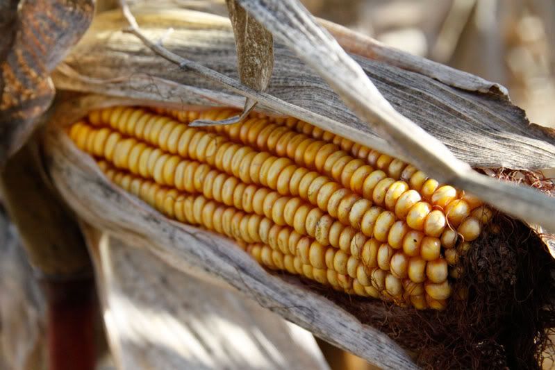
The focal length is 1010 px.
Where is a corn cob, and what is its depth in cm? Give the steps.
Position in the image: (294, 197)
Endpoints: (72, 128), (458, 253)
Span in the image = √((458 − 72)² + (253 − 128)²) = 406 px
Real span ≈ 16.0 cm
Depth = focal length × real span ÷ span in the image = 1010 × 16.0 ÷ 406 = 39.8 cm
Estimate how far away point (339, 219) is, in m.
0.38
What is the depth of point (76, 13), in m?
0.44
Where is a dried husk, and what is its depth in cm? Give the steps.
Position in the image: (200, 246)
Endpoints: (44, 148), (414, 368)
Span in the image = √((414 − 44)² + (368 − 148)²) = 430 px
Real span ≈ 18.5 cm
Depth = focal length × real span ÷ span in the image = 1010 × 18.5 ÷ 430 = 43.5 cm
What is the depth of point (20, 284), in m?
0.59
